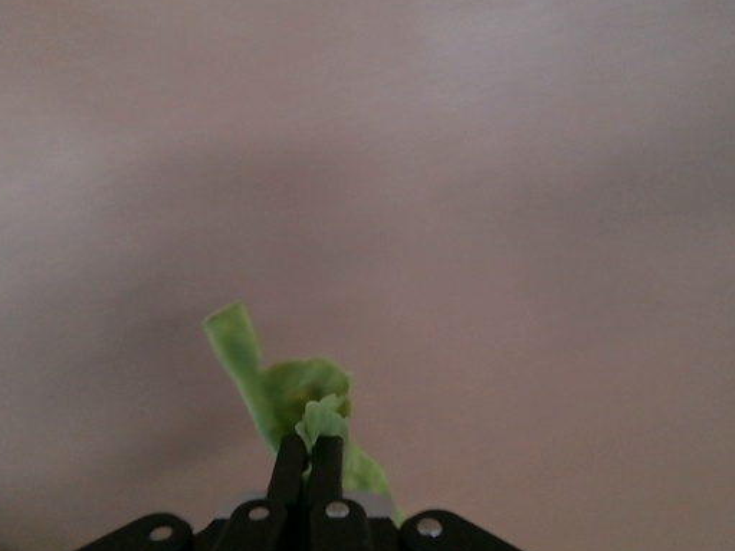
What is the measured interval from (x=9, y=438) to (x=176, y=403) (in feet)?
0.405

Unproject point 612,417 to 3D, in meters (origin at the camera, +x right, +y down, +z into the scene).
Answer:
(0.175, 0.102, 0.405)

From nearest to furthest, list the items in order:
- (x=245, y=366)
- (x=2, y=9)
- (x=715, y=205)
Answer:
(x=245, y=366) → (x=2, y=9) → (x=715, y=205)

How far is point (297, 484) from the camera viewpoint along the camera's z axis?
0.133 meters

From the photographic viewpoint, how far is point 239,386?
0.580ft

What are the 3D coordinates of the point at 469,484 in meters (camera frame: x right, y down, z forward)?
(0.075, 0.154, 0.416)

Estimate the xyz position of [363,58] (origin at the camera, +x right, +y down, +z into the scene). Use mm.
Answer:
(-3, -127, 321)

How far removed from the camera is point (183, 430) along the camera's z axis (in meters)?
0.391

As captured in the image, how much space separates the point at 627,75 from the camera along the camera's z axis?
33.2 centimetres

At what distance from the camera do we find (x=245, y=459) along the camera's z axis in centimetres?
40.1

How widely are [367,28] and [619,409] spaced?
0.310m

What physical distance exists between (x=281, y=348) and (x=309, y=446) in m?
0.226

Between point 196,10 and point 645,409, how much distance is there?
0.397 metres

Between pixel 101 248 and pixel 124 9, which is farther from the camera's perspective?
pixel 101 248

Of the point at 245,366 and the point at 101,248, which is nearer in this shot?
the point at 245,366

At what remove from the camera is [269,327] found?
0.370 metres

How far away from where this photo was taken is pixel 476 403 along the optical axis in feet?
1.299

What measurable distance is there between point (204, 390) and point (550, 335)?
239 millimetres

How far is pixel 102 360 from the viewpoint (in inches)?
14.63

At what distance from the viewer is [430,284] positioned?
0.367m

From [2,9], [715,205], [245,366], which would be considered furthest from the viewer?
[715,205]

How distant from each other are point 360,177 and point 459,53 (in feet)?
0.304

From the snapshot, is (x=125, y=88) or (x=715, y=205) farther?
(x=715, y=205)
